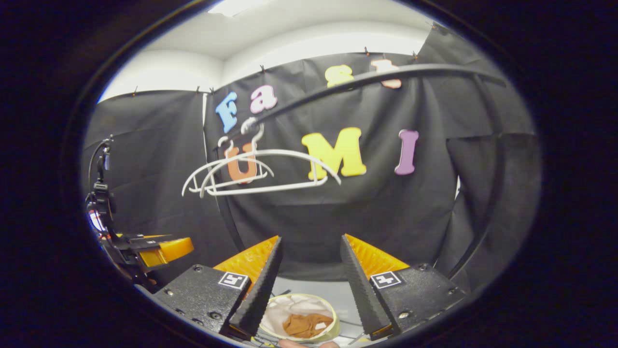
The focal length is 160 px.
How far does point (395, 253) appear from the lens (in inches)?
36.39

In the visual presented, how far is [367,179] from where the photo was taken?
0.878m

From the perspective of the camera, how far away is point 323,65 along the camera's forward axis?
83.5cm

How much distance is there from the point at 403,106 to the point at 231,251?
1.719 metres

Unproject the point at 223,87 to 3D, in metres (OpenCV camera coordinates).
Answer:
(-0.739, -0.875, 0.948)

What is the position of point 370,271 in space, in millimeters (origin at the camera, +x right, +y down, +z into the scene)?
(37, 66, 75)

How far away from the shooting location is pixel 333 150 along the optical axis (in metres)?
0.886

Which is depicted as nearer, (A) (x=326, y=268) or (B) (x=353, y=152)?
(B) (x=353, y=152)

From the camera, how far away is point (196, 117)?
0.881m

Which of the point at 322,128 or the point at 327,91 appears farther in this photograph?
the point at 322,128

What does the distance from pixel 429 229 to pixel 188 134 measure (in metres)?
1.964

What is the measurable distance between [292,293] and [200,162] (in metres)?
1.402

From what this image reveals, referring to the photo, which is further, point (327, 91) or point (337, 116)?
point (337, 116)

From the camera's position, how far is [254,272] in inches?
2.97

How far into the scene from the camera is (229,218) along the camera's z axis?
876mm

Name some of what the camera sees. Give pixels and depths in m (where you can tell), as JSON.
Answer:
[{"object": "hamper", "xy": [289, 305]}, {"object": "rail", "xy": [366, 79], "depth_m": 0.136}, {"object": "garment", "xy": [306, 325]}]

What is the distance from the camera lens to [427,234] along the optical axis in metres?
0.852

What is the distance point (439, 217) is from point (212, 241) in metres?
1.718
